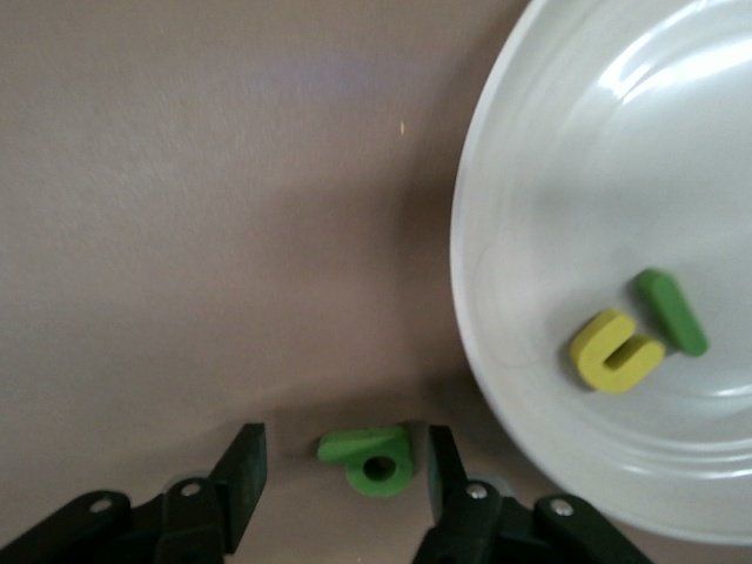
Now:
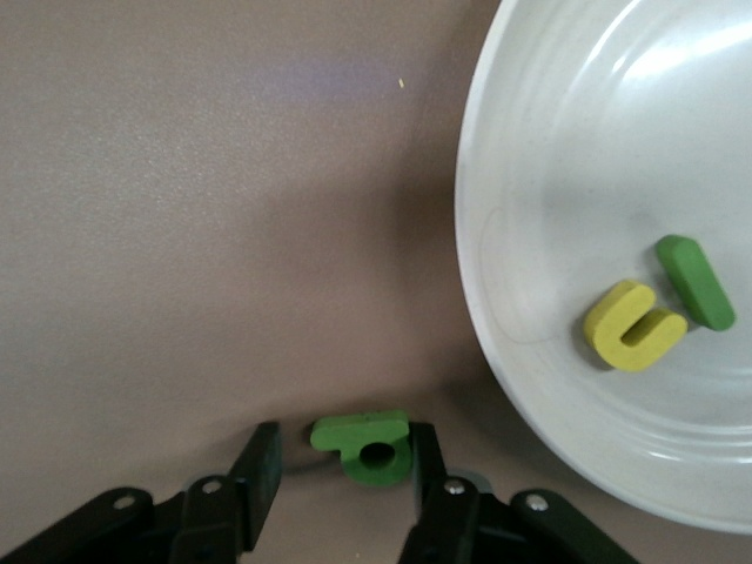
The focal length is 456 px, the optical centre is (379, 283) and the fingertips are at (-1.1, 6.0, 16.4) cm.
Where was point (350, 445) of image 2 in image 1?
[354, 458]
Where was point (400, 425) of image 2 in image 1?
[400, 441]
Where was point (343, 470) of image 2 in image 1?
[347, 480]
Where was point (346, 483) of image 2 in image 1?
[348, 492]
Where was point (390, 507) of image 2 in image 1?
[391, 516]
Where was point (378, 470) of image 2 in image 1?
[381, 482]
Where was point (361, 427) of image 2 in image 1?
[365, 442]
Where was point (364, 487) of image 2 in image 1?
[367, 496]
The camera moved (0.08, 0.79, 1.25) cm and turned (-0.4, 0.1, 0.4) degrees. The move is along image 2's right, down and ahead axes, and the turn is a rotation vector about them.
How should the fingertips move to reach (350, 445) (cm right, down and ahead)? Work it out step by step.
Match in image 1: (354, 458)
Lens distortion: small, but there's too little parallax to triangulate reliably
Depth by eye: about 14.7 cm
Right of the camera = (x - centre x) * depth / focal length = (350 - 379) * 14.7 / 456 = -0.9 cm
Down from the camera = (y - centre y) * depth / focal length = (445 - 283) * 14.7 / 456 = 5.2 cm
From the fingertips = (right, down, depth) - fingertips = (-0.9, 5.2, 14.7) - (-1.1, 6.0, 16.4) = (0.2, -0.8, -1.7) cm
Between the fingers? yes
